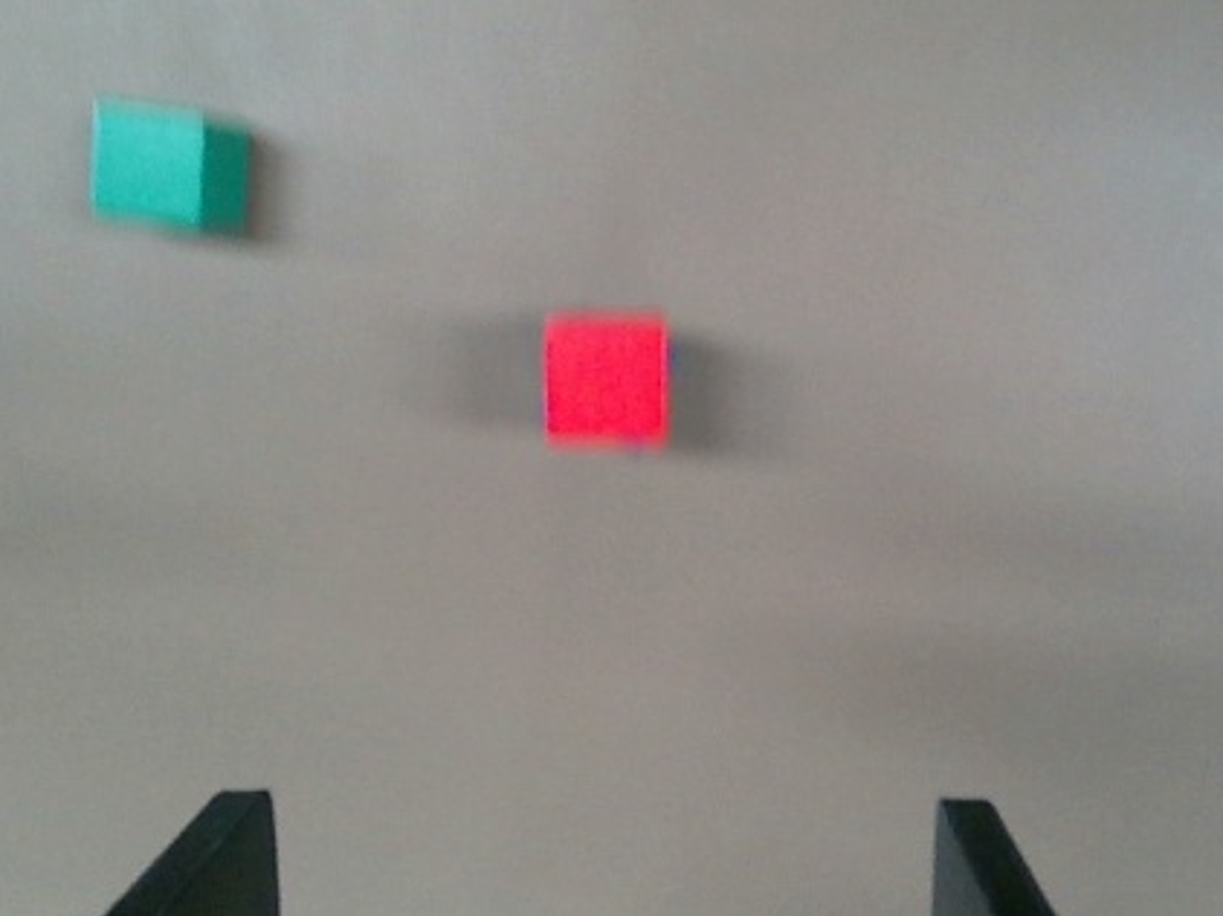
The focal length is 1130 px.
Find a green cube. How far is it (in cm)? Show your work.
Location: (169, 169)
Edges: (165, 229), (177, 107)
Size in pixels = sqrt((177 - 165)^2 + (229 - 107)^2) = 123 px
Physical size: about 5.3 cm
Distance from the camera = focal length * physical size / size in pixels = 1130 * 5.3 / 123 = 48.7 cm
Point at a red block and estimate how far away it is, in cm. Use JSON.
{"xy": [604, 381], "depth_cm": 49.9}
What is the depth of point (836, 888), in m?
0.595
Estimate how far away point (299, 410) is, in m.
0.556
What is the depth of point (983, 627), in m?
0.576
